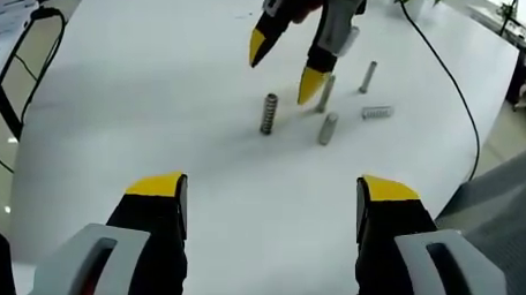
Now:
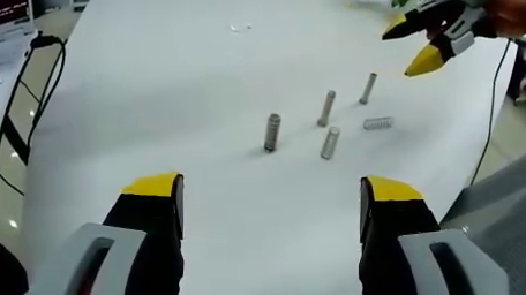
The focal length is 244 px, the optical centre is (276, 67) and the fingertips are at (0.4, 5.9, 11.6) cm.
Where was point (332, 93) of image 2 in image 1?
[332, 80]
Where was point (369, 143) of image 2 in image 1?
[367, 132]
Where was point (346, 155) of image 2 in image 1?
[344, 142]
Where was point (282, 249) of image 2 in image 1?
[275, 235]
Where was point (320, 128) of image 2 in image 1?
[318, 113]
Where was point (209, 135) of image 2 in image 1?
[206, 116]
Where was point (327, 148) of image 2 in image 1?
[324, 133]
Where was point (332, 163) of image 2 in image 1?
[329, 149]
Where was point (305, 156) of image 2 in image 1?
[302, 140]
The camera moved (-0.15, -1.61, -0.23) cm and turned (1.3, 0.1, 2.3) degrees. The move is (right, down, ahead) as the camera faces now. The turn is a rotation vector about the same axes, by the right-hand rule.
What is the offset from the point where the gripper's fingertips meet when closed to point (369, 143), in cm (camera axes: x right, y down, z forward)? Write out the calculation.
Match in image 1: (367, 132)
Lens distortion: too large to triangulate
Estimated depth ≈ 32.5 cm
Right of the camera ≈ 13.6 cm
Down from the camera ≈ 11.1 cm
From the fingertips = (right, down, depth) - fingertips = (13.6, 11.1, 32.5) - (0.4, 5.9, 11.6) = (13.2, 5.2, 20.9) cm
Between the fingers? no
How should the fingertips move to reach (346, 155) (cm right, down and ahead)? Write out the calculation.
Match in image 1: (344, 142)
Lens distortion: too large to triangulate
Estimated depth ≈ 30.3 cm
Right of the camera ≈ 9.4 cm
Down from the camera ≈ 11.8 cm
From the fingertips = (right, down, depth) - fingertips = (9.4, 11.8, 30.3) - (0.4, 5.9, 11.6) = (9.0, 5.9, 18.7) cm
Between the fingers? no
